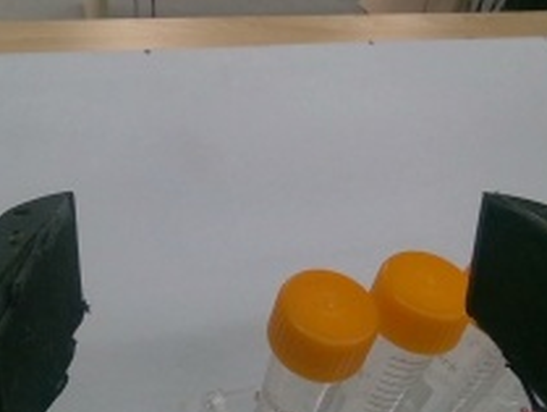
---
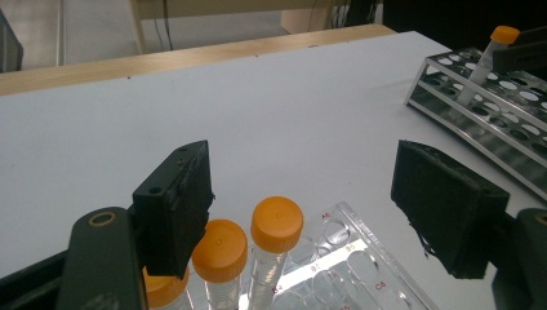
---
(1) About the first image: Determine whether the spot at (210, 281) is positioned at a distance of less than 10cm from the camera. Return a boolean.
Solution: false
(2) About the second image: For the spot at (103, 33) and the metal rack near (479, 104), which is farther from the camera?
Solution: The spot at (103, 33), I'd say.
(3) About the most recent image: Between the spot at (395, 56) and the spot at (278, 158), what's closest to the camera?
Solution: The spot at (278, 158) is nearer.
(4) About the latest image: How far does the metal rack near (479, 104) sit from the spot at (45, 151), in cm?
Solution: I'd say 48.2cm.
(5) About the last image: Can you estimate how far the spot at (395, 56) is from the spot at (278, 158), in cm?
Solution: About 36.5cm.
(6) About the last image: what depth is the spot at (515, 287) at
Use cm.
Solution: 6.0cm.
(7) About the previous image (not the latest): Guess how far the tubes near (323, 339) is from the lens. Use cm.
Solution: About 10.7cm from the camera.
